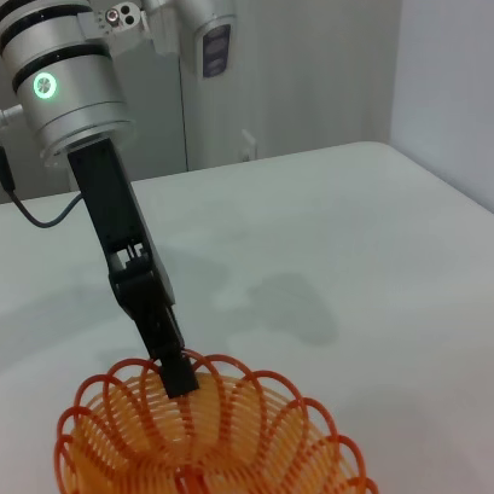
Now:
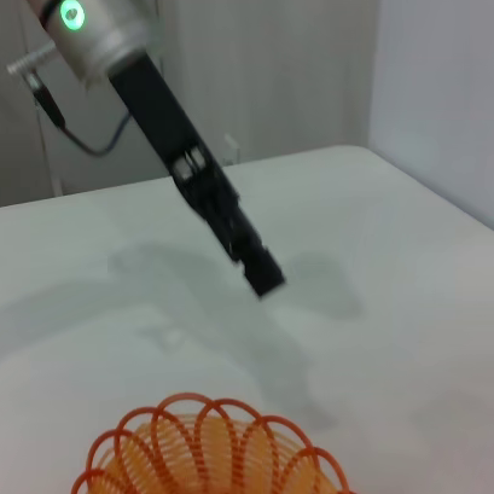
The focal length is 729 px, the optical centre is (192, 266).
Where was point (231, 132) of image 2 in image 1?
[249, 128]
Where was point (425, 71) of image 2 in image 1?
[451, 67]
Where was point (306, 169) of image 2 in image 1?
[327, 165]
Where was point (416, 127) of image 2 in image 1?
[440, 123]
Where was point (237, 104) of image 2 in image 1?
[256, 100]
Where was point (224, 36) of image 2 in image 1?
[244, 31]
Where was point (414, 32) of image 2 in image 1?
[440, 27]
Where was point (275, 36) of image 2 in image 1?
[297, 31]
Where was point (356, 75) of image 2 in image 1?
[379, 71]
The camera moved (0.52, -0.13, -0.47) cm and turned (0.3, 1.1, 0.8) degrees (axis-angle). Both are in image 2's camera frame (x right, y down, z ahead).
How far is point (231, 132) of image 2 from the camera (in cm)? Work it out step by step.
Same point in image 1: (249, 128)
Lens distortion: small
Without the rotation = (249, 128) rotated by (-0.3, -1.1, -0.8) degrees = (233, 131)
Shift in x = 233 − 231 = 2 px, too small to triangulate
Depth by eye ≈ 146.6 cm
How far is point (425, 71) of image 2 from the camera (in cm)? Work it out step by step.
Same point in image 1: (451, 67)
Lens distortion: small
Without the rotation = (451, 67) rotated by (-0.3, -1.1, -0.8) degrees = (432, 69)
Shift in x = 432 − 425 = 7 px, too small to triangulate
Depth by eye ≈ 72.8 cm
